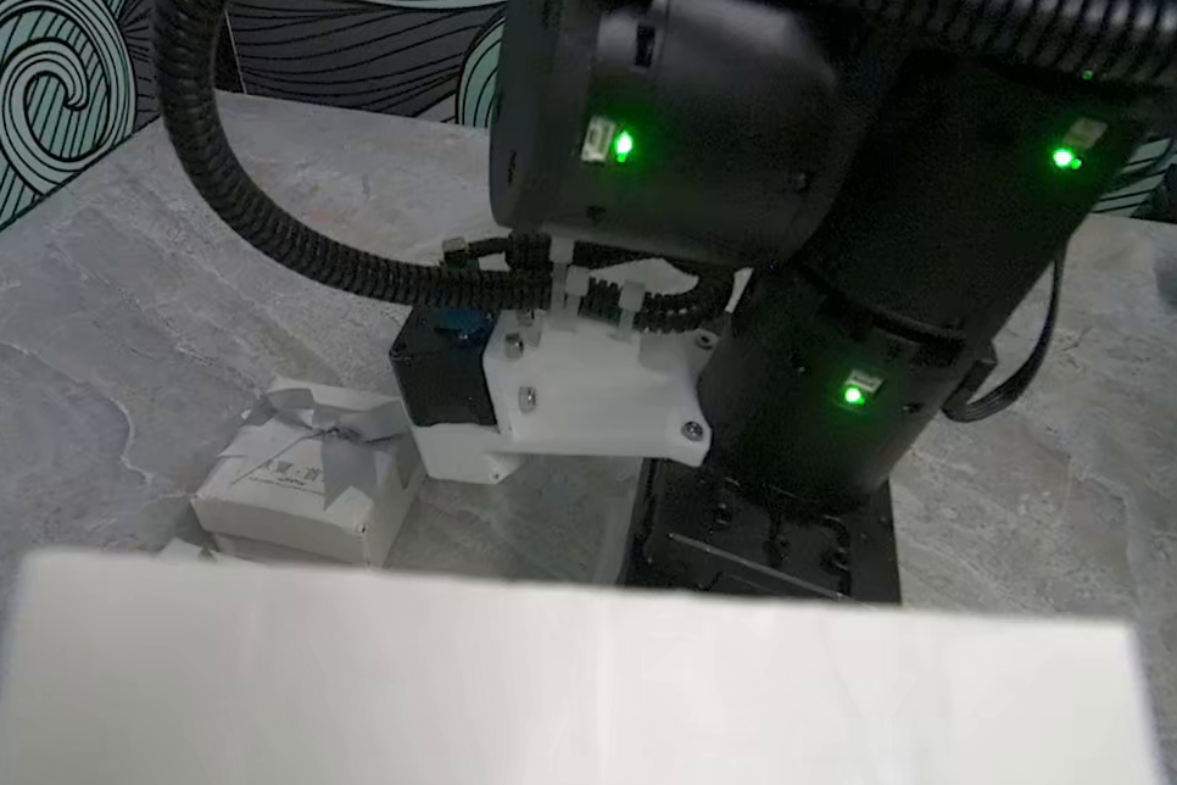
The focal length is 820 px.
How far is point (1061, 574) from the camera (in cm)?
32.6
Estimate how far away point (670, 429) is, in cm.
22.0
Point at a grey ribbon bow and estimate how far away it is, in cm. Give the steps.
Pixel: (361, 435)
Edges: (325, 502), (336, 409)
Size in the image = √((336 − 325)² + (502 − 409)²) = 94 px
True size ≈ 4.0 cm
Distance = focal length × true size / size in the image = 820 × 4.0 / 94 = 34.9 cm
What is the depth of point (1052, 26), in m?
0.124
